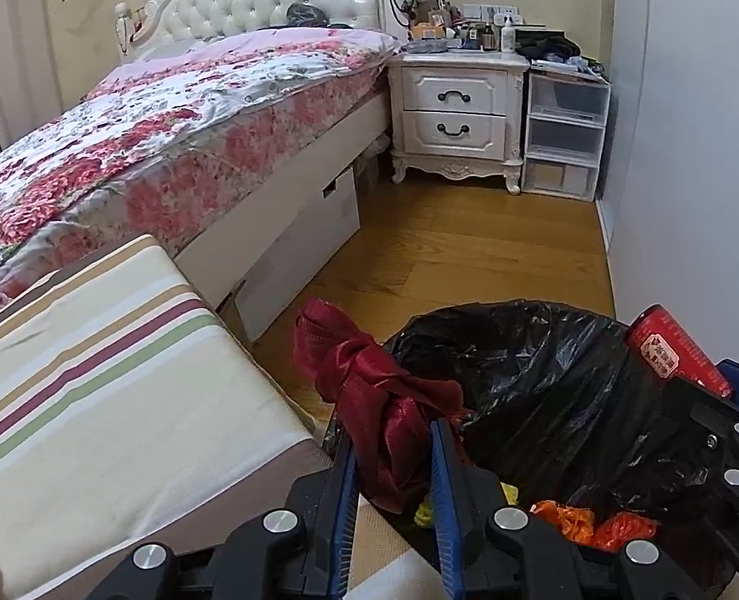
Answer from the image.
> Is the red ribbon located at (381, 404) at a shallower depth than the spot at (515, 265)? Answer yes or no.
Yes.
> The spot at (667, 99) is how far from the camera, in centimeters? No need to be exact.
Looks like 71 centimeters.
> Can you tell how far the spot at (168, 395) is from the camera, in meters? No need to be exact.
About 0.19 meters.
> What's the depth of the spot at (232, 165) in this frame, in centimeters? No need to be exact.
Close to 85 centimeters.
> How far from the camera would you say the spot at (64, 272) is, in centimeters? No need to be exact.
It's 31 centimeters away.
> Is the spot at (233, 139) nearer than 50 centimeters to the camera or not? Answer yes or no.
No.
